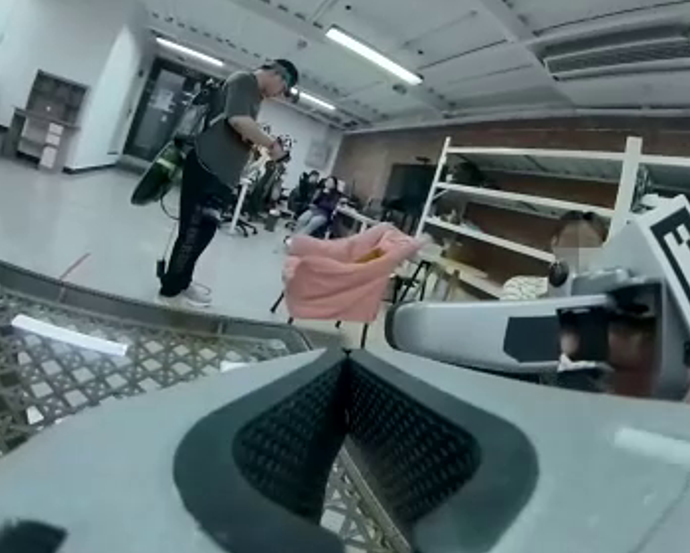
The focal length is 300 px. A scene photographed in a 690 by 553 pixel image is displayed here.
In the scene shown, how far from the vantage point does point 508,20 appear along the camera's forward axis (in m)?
1.69

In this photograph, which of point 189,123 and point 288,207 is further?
point 288,207

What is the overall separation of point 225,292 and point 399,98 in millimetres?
4224

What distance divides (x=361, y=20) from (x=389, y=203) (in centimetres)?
267.1

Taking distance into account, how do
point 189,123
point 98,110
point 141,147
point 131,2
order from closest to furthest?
point 189,123 → point 131,2 → point 98,110 → point 141,147

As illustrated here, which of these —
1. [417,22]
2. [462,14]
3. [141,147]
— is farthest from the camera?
[141,147]

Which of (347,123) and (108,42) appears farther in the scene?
(347,123)

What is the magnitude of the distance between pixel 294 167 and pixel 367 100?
1.90 m

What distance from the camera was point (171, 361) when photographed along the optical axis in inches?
16.54

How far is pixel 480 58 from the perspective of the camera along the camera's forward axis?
255.1 cm

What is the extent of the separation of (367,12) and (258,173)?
295.4 cm

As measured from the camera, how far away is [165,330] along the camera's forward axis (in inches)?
18.72

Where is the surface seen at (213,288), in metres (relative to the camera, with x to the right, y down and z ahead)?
(-1.011, 0.119, 2.239)

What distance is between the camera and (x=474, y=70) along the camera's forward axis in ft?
9.32

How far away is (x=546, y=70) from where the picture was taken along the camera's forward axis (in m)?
2.02

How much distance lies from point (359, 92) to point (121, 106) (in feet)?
14.96

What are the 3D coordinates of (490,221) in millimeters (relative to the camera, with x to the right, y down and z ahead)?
(1744, -607, 3326)

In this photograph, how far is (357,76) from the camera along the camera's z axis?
4070 millimetres

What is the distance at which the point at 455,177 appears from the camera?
10.314 feet

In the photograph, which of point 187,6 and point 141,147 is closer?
point 187,6

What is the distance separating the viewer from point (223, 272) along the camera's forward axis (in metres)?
2.60

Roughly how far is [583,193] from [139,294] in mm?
3783

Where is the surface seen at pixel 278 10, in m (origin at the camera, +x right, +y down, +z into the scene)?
(-0.827, -3.129, 2.628)
